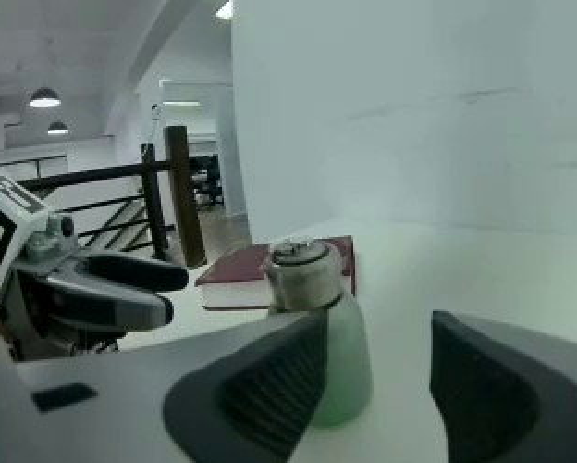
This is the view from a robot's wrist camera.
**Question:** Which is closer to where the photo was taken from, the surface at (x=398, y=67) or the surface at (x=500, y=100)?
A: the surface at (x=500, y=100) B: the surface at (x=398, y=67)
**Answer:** A

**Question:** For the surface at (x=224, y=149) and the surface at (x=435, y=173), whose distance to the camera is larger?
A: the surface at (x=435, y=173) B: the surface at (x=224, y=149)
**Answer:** B

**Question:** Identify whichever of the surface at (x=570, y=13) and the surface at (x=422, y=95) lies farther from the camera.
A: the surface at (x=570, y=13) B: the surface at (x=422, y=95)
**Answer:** B

